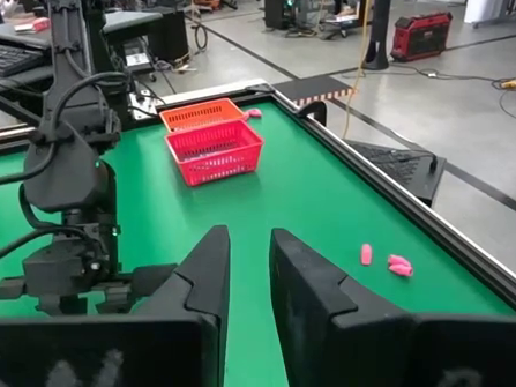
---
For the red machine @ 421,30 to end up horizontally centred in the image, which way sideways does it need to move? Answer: Left
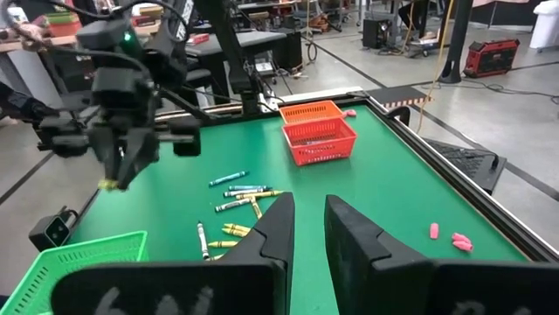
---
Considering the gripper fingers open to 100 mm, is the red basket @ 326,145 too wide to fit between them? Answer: Yes
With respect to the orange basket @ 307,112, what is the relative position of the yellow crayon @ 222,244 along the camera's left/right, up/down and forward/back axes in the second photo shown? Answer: 169 mm to the left, 265 mm down, 363 mm back
